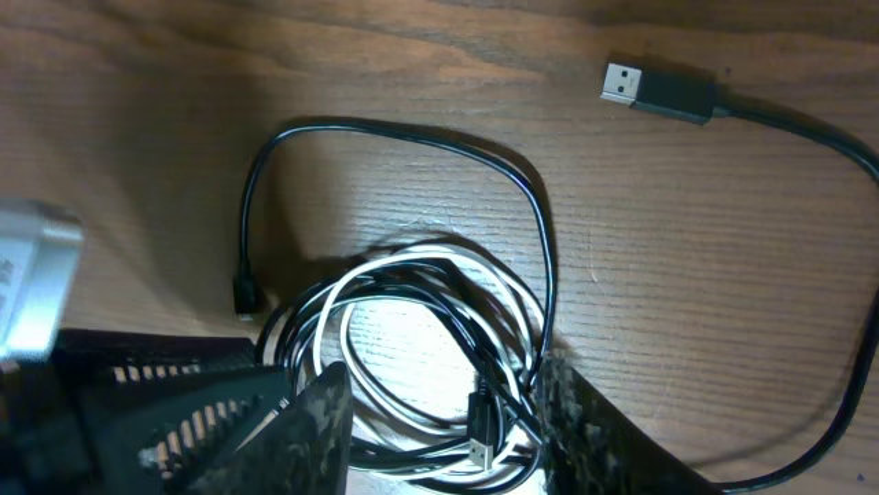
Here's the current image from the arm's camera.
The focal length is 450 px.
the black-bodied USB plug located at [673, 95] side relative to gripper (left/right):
right
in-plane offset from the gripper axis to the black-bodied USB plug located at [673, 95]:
0.087 m right, 0.054 m up
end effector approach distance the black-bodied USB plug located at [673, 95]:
0.100 m
